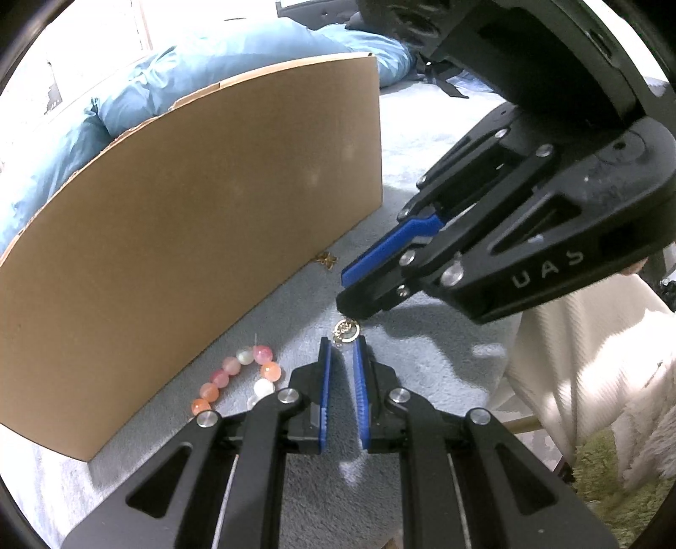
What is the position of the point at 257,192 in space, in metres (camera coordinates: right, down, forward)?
(-0.034, -0.039, 0.102)

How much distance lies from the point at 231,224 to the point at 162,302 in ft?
0.15

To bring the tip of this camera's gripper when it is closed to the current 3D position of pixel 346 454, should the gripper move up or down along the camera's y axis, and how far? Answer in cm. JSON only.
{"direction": "down", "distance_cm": 3.4}

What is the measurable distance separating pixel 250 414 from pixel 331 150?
12.0 centimetres

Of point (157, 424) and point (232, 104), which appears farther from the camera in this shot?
point (157, 424)

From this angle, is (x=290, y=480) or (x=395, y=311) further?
(x=395, y=311)

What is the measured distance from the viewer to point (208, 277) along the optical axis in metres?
0.11

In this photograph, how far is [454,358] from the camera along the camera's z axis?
0.11m

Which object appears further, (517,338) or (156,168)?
(517,338)

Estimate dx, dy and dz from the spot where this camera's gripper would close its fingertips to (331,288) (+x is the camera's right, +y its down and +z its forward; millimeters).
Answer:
(-3, -33, 11)

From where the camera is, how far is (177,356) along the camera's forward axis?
0.367 ft

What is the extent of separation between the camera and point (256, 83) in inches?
2.76

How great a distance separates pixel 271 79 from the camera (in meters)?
0.07

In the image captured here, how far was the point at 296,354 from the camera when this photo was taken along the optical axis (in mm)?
120

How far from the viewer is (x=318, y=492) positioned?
0.08 meters

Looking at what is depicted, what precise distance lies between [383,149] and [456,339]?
222 mm

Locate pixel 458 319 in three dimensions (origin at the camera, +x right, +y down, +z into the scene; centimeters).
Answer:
(5.9, 1.7, 11.9)

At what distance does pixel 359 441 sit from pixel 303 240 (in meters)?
0.10

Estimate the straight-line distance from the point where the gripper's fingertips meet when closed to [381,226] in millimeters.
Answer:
88

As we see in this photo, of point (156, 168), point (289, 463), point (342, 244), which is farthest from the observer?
point (342, 244)

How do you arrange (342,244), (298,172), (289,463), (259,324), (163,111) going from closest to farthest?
1. (289,463)
2. (298,172)
3. (259,324)
4. (342,244)
5. (163,111)

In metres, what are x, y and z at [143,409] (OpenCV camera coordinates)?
(-0.110, 0.070, 0.103)

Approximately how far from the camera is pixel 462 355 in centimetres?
10.9

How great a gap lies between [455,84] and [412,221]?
70.8 cm

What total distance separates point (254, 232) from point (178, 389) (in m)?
0.09

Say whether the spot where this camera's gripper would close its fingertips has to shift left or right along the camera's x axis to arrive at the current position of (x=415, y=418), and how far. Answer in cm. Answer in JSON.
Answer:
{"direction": "right", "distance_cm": 2.3}

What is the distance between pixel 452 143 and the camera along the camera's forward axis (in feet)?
0.84
